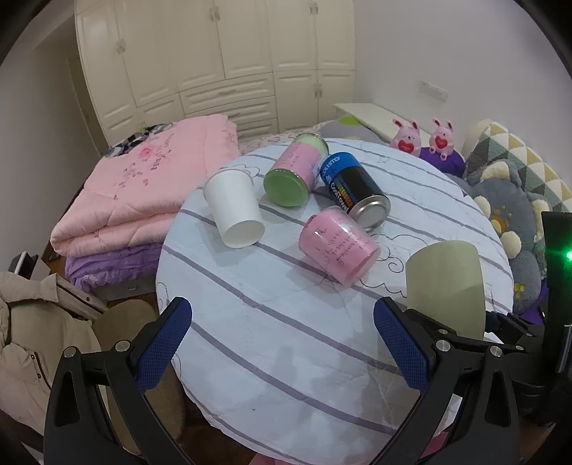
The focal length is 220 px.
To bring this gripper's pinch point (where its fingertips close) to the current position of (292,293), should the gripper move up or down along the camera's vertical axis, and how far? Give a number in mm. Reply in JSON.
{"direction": "down", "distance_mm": 26}

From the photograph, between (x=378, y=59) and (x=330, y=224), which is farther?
(x=378, y=59)

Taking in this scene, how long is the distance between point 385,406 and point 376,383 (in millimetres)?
25

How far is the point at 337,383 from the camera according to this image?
158 mm

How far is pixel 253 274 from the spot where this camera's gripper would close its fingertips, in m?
0.122

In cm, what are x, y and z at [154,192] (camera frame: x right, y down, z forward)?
(-44.4, -15.0, 67.6)

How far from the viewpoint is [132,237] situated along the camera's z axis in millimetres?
696

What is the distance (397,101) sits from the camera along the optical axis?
124.8 cm

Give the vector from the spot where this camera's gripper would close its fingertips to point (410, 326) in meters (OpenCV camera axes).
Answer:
(0.056, 0.004, -0.053)

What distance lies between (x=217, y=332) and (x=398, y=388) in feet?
0.605

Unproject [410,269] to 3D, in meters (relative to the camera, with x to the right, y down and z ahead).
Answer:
(0.111, 0.030, 0.164)

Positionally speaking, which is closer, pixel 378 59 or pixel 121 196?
pixel 121 196

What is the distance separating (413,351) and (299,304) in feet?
0.516

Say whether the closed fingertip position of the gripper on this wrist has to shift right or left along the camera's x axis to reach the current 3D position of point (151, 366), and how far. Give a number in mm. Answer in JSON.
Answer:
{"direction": "left", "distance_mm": 50}

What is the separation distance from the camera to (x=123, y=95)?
1188 millimetres

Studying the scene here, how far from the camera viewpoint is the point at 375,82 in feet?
4.549

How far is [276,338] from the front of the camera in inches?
7.62

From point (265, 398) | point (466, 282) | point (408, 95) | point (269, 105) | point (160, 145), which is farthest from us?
point (269, 105)

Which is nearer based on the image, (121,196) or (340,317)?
(340,317)

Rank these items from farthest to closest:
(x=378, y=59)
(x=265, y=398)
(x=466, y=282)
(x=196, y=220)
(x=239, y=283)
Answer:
(x=378, y=59) > (x=196, y=220) > (x=239, y=283) > (x=265, y=398) > (x=466, y=282)

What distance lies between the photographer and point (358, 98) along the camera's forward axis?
1704 mm

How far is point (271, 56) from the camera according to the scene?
1356 mm

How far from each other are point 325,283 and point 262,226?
0.097 meters

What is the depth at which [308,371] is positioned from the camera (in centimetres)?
16.9

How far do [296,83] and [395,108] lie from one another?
0.859m

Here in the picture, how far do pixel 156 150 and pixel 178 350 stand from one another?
3.430ft

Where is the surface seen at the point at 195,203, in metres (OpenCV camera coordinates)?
(-0.142, -0.053, 0.343)
